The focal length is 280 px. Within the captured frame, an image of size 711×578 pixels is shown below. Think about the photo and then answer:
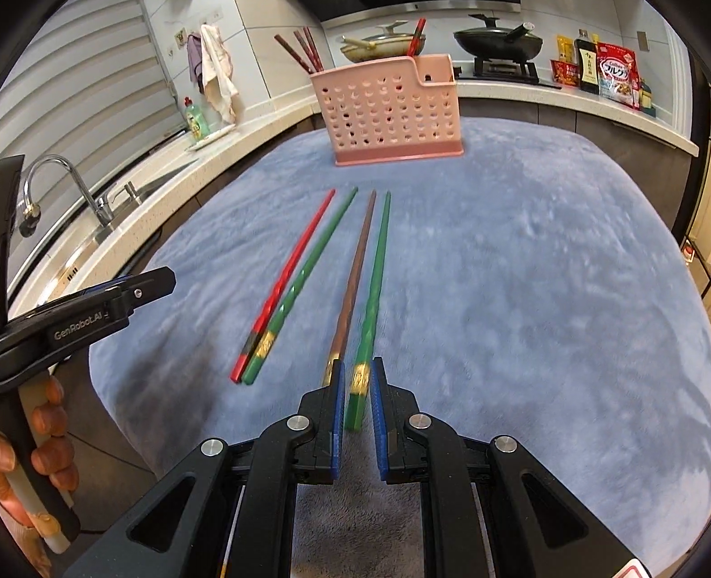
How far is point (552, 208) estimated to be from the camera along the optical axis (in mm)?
220

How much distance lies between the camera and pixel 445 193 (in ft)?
0.888

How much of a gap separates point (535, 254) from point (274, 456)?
0.218m

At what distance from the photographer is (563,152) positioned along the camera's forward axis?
308 millimetres

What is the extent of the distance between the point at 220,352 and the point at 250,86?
95.8 centimetres

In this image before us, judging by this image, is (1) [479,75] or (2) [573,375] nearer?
(2) [573,375]

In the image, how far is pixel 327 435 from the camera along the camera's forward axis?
7.4 centimetres

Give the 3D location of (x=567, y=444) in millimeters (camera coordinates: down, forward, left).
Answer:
(80, 96, -111)

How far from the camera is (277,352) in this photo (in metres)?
0.182

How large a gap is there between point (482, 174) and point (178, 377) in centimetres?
37.5

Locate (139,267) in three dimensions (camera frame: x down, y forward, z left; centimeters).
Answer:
(-4.1, 37.2, 36.8)

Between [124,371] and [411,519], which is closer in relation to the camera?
[411,519]

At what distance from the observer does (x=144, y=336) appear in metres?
0.232

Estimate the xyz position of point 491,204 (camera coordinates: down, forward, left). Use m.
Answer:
(-0.084, 0.243, -0.133)

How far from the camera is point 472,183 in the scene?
27.6cm

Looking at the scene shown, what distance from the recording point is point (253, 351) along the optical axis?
18.4 cm

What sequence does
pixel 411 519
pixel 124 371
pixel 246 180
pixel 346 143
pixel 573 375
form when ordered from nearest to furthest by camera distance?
pixel 411 519, pixel 573 375, pixel 124 371, pixel 346 143, pixel 246 180

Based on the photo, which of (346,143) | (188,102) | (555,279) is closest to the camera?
(555,279)

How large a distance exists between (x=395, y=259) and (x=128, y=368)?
283mm

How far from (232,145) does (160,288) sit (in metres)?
0.510

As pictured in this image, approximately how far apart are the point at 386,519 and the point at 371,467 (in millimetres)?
30

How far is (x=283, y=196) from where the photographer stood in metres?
0.350

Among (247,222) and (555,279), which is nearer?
(555,279)
